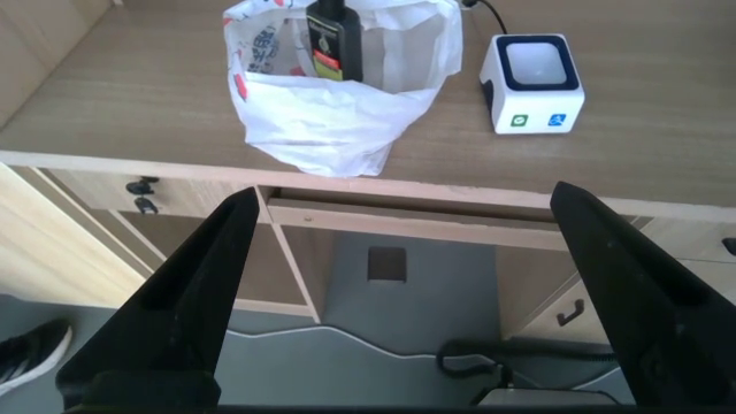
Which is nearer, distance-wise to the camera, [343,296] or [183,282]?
[183,282]

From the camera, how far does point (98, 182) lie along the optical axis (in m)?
0.502

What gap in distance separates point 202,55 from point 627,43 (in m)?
0.637

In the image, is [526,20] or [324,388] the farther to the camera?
[324,388]

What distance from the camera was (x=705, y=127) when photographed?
1.532 ft

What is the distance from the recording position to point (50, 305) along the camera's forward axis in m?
1.135

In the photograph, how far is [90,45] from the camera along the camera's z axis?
55.7cm

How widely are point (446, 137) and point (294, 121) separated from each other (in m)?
0.184

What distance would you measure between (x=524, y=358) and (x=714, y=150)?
0.732 m

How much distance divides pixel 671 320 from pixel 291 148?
35.8 centimetres

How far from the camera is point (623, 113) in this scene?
0.478 m

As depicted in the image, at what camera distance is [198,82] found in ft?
1.668

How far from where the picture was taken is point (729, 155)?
0.442m

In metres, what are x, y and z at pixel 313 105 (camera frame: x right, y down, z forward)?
(-0.051, -0.105, 0.364)

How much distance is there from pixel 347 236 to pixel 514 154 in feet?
2.636

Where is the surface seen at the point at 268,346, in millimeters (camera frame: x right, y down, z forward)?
(-262, 357, 1011)

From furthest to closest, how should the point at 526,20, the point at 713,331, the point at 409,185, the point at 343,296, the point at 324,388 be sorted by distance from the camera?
1. the point at 343,296
2. the point at 324,388
3. the point at 526,20
4. the point at 409,185
5. the point at 713,331

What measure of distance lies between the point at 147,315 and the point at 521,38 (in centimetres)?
49.6

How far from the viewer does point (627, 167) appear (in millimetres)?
428

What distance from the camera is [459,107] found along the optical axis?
0.480m

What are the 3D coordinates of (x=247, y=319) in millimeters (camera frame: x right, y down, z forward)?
(-331, 295, 1052)

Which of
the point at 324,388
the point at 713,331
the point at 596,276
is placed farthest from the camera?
the point at 324,388

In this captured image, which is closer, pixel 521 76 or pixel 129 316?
pixel 129 316
